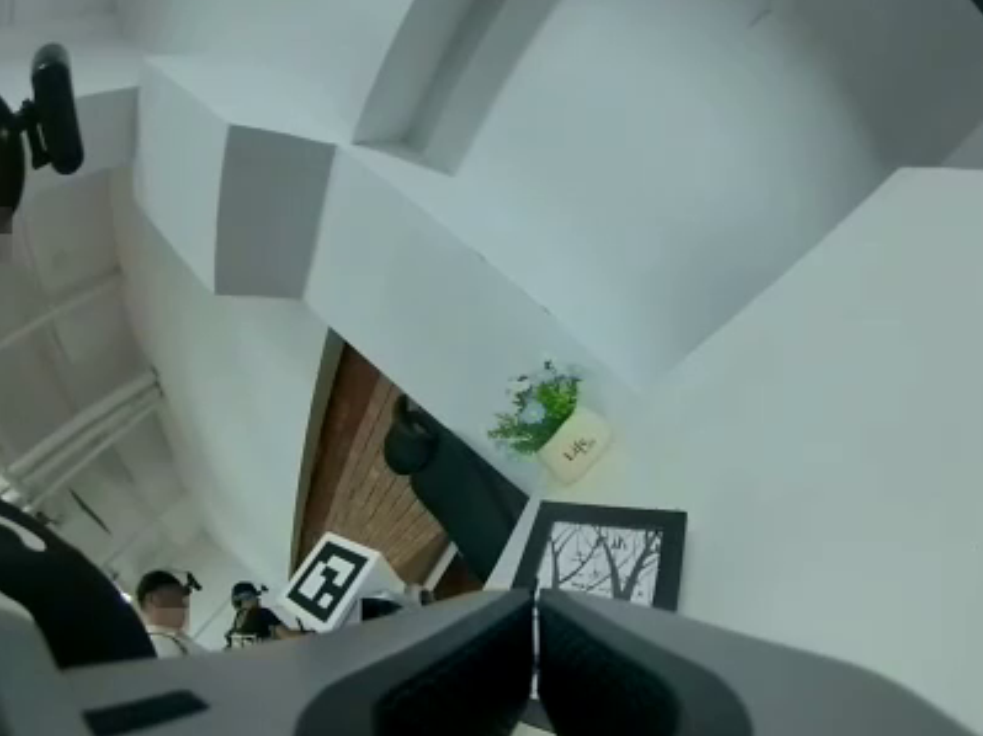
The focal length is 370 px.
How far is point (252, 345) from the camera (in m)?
1.11
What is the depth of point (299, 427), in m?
1.27
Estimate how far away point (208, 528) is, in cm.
367.4
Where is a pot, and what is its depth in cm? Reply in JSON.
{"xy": [565, 427], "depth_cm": 56.4}
